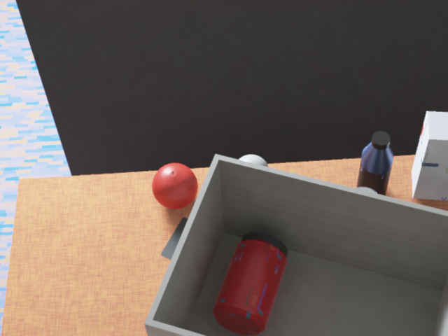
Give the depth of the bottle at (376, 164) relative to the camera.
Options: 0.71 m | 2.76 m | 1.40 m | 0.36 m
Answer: 1.40 m
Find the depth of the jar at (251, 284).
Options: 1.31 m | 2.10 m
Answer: 1.31 m
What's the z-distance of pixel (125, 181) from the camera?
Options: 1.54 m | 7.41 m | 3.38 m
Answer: 1.54 m
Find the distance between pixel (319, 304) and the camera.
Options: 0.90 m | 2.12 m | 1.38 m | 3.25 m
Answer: 1.38 m
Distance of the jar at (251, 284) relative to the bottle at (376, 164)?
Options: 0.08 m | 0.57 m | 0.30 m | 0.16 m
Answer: 0.30 m
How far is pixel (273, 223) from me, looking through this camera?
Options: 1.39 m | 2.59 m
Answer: 1.39 m
